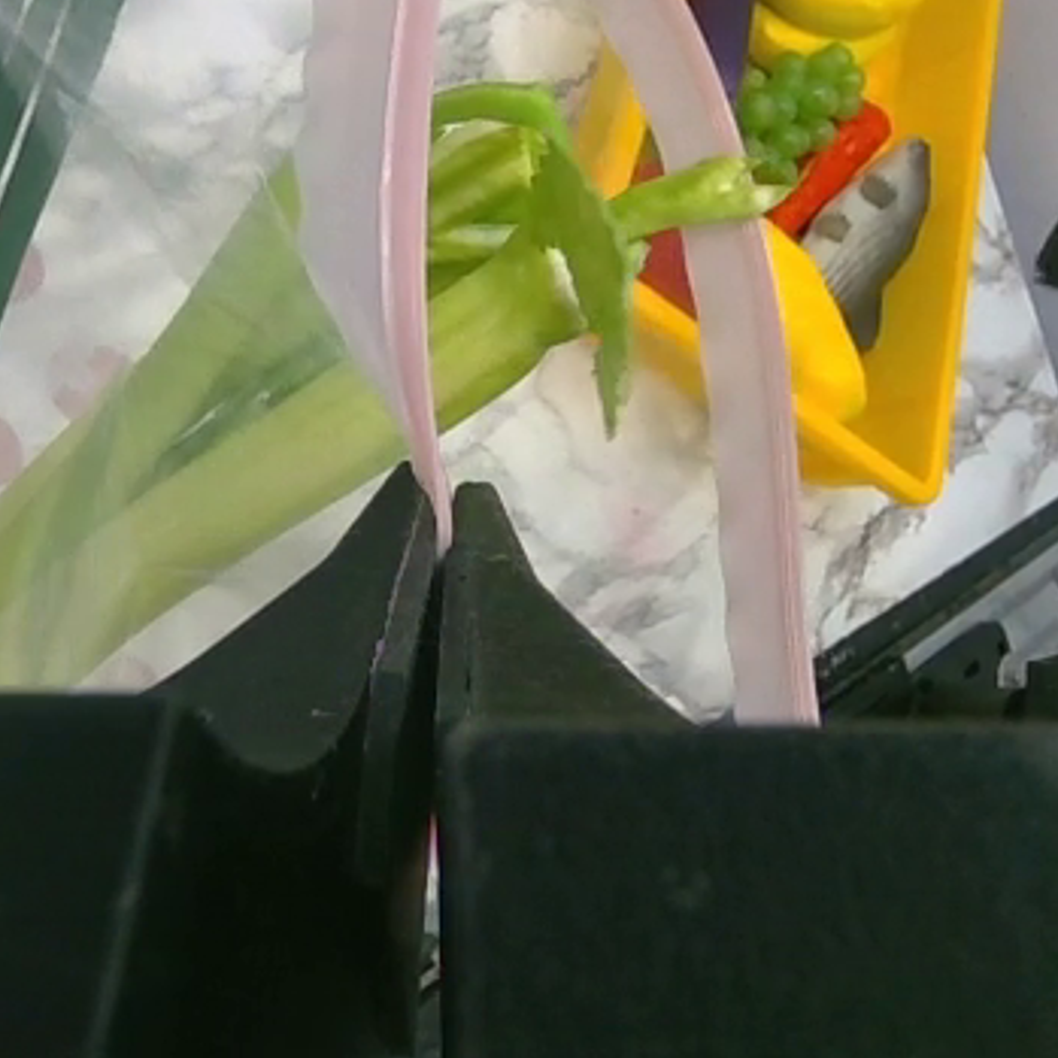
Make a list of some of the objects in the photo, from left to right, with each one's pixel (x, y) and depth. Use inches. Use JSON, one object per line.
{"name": "yellow toy banana", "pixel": [771, 37], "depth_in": 25.4}
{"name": "red toy chili pepper", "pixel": [832, 168], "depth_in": 25.4}
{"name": "gray toy fish", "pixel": [868, 231], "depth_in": 25.2}

